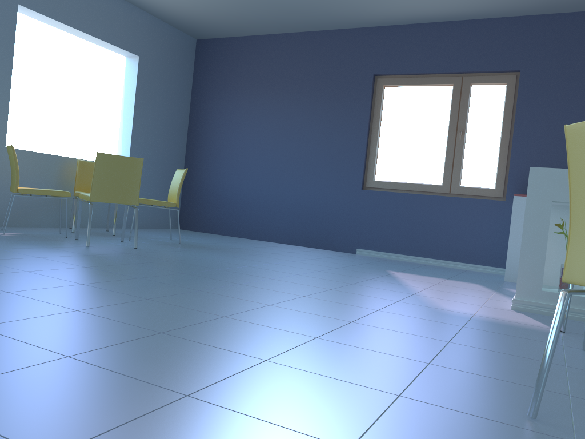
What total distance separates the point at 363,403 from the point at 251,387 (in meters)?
0.27

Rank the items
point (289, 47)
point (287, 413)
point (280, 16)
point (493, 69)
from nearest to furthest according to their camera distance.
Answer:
point (287, 413) < point (493, 69) < point (280, 16) < point (289, 47)

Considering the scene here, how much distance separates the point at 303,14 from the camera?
5409 millimetres

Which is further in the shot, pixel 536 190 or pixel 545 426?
pixel 536 190

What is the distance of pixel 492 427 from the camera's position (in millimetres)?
1132

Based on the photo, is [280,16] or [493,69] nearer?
[493,69]

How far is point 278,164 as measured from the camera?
6.05 m

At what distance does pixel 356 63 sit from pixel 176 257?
3.23 m

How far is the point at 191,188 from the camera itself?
662 cm

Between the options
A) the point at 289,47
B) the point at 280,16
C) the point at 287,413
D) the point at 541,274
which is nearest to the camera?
the point at 287,413

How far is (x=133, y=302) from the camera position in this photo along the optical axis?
2031 millimetres

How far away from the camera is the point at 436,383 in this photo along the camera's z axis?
1395 mm

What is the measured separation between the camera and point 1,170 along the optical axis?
4492mm

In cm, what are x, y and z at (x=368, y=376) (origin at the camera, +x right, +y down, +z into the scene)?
(21, 43, 140)

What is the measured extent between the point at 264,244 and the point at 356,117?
174 centimetres

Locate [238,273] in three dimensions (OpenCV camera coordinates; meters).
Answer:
(-0.33, 0.33, 3.14)

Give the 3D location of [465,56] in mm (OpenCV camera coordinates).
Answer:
(1742, -1644, 5107)

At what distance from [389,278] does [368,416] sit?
2614mm

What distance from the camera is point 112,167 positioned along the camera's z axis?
3.79m

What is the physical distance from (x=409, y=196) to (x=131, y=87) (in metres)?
3.39

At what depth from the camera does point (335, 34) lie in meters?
5.76

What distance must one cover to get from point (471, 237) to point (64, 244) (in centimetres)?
369

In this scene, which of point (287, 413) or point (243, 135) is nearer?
point (287, 413)
